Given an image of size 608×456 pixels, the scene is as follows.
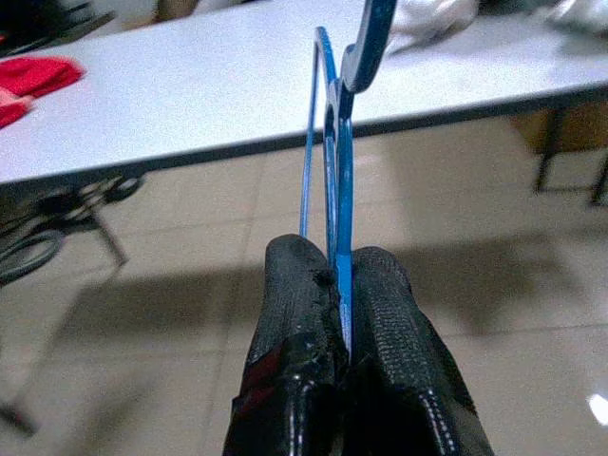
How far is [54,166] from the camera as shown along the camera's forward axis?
0.373m

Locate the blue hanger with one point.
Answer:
(334, 142)

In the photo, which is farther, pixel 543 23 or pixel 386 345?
pixel 543 23

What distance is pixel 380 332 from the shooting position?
0.064m

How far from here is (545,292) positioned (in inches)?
34.82

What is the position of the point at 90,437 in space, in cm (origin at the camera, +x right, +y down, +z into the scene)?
(-47.8, 48.2, 86.8)

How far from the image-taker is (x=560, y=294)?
0.872 meters

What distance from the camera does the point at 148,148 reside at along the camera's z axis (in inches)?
13.94

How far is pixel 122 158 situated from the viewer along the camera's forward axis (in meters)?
0.352

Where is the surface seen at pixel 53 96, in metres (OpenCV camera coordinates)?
(-0.365, -0.188, 0.562)

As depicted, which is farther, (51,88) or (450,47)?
(51,88)

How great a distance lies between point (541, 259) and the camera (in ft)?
3.095

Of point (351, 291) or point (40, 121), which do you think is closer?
point (351, 291)

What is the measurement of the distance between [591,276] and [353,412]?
1060 millimetres

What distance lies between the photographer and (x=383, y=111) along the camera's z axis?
0.310m

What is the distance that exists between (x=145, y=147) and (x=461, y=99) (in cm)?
27.8

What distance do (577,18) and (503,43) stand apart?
67 mm

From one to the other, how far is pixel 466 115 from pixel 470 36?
12.5cm
